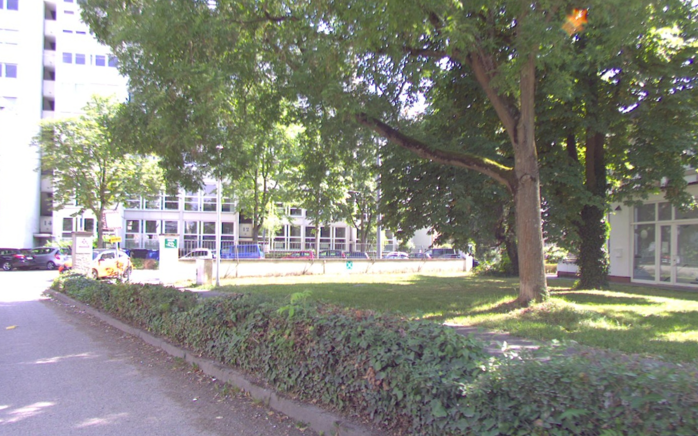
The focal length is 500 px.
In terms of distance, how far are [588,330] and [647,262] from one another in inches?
690

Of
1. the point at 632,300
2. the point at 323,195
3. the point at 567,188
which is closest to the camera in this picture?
the point at 632,300

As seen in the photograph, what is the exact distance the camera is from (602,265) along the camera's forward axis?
51.4 feet

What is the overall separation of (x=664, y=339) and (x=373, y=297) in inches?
272

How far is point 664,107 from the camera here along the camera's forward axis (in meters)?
13.5

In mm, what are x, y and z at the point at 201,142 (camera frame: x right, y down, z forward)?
(-2300, -1143, 7728)

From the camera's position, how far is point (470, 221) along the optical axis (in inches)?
542

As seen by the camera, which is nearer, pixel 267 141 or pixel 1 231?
pixel 267 141

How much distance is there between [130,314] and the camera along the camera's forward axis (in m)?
8.34

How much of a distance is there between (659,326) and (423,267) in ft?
63.5

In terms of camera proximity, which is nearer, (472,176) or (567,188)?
(472,176)

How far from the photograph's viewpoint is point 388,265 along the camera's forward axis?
25990mm

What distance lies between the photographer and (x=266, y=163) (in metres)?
14.9

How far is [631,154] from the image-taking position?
1382 cm

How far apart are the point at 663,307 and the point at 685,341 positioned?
4.25 metres

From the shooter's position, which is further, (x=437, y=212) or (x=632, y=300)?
(x=437, y=212)

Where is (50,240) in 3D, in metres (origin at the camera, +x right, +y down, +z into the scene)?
(-27.72, 2.02, 45.24)

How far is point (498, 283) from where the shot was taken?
19635 millimetres

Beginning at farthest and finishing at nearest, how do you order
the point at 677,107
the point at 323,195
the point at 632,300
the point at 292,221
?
the point at 292,221 → the point at 323,195 → the point at 677,107 → the point at 632,300

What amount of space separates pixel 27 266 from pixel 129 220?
16445 mm

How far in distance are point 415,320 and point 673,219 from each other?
719 inches

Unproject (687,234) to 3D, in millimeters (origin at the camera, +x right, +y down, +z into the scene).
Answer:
(13956, 677, 21174)

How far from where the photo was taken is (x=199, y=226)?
162ft
